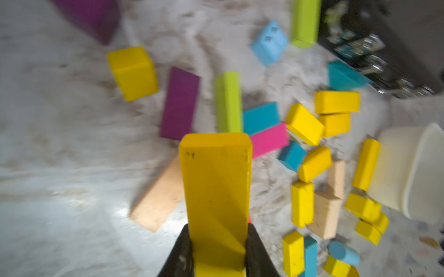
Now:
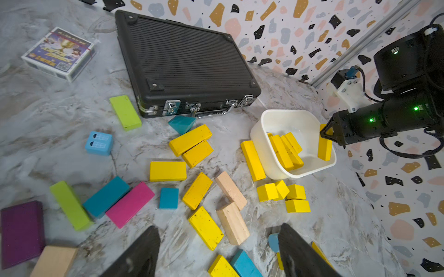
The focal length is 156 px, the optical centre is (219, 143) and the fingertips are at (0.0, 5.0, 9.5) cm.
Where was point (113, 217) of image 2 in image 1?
[254, 143]
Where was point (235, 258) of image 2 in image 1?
[307, 243]
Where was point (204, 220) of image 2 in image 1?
[308, 197]
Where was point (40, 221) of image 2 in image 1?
[193, 104]
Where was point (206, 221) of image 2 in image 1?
[309, 200]
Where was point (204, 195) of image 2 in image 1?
[318, 173]
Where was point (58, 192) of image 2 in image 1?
[230, 83]
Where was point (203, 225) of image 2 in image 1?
[305, 202]
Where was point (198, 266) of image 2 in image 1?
[278, 230]
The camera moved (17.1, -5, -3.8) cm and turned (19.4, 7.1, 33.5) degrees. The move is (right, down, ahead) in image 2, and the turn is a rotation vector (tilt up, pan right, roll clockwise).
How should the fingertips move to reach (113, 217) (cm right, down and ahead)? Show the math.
In image 1: (254, 143)
Lens distortion: small
With the camera's turn undone = (254, 143) rotated by (-19.4, -7.1, -33.5) degrees = (245, 180)
Shift in x = 245 - 113 = 132 px
Pixels from centre = 245 - 219 = 26 px
Depth = (focal length * move right - pixels from centre * move ahead) / shift = (156 * 17.1 - 26 * (-3.8)) / 132 = (2667.6 - (-98.8)) / 132 = 2766.4 / 132 = 21.0 cm
Right of the camera ≈ -14.2 cm
Down from the camera ≈ 9.2 cm
Offset = (right, down, depth) - fingertips = (-14.2, 9.2, 21.0) - (0.0, 5.0, 9.5) = (-14.2, 4.2, 11.5) cm
Between the fingers? no
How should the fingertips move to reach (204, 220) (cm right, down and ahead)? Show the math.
In image 1: (308, 197)
Lens distortion: small
With the camera's turn undone = (308, 197) rotated by (-19.4, -7.1, -33.5) degrees = (324, 195)
Shift in x = 324 - 204 = 120 px
Pixels from centre = 324 - 219 = 105 px
Depth = (focal length * move right - pixels from centre * move ahead) / shift = (156 * 17.1 - 105 * (-3.8)) / 120 = (2667.6 - (-399)) / 120 = 3066.6 / 120 = 25.6 cm
Right of the camera ≈ -2.5 cm
Down from the camera ≈ 11.7 cm
Offset = (right, down, depth) - fingertips = (-2.5, 11.7, 25.6) - (0.0, 5.0, 9.5) = (-2.5, 6.7, 16.1) cm
Between the fingers? no
